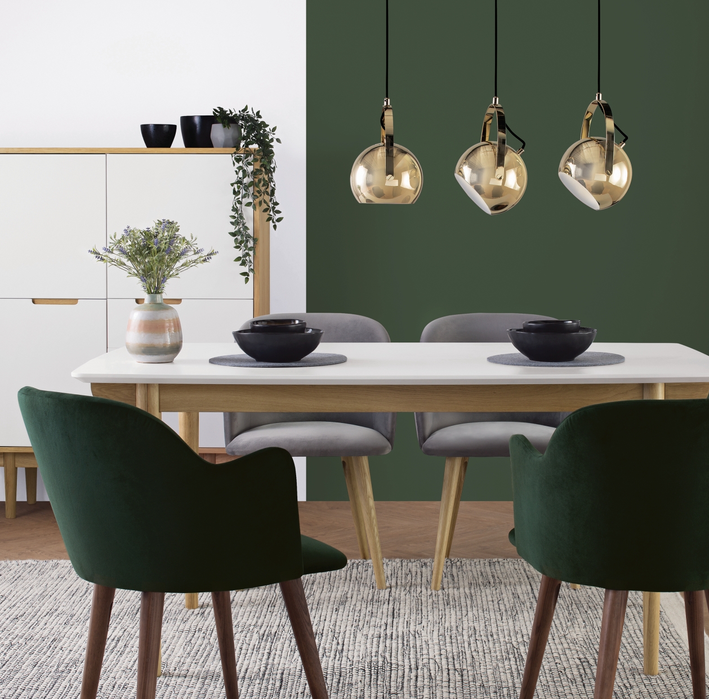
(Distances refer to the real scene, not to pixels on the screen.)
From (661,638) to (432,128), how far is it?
248 centimetres

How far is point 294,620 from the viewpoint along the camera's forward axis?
1906mm

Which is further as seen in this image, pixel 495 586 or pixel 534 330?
pixel 495 586

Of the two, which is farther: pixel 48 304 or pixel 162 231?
pixel 48 304

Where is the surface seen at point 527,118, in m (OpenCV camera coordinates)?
(0.78, -1.04, 4.20)

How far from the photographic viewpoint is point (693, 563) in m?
1.75

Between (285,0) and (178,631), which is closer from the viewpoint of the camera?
(178,631)

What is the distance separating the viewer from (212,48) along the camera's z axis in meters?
4.19

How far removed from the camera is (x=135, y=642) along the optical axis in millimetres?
2548

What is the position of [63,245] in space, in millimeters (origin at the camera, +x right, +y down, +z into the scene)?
(-1205, -430, 3822)

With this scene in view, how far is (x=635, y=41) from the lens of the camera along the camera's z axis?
415 cm

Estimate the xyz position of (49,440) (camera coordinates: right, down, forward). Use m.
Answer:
(-0.59, 0.18, 1.79)

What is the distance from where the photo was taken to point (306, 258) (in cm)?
425

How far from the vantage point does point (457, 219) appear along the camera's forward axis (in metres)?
4.25

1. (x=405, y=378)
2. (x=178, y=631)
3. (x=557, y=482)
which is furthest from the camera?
(x=178, y=631)

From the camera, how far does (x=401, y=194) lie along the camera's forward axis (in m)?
2.36

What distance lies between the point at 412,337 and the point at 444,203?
0.63m

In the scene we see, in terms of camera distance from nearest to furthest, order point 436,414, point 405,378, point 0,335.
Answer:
1. point 405,378
2. point 436,414
3. point 0,335

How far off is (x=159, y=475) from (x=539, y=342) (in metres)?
1.14

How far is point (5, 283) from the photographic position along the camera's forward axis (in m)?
3.82

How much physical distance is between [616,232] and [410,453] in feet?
4.51

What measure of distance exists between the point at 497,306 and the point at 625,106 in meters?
1.05

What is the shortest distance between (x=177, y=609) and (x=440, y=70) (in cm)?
263
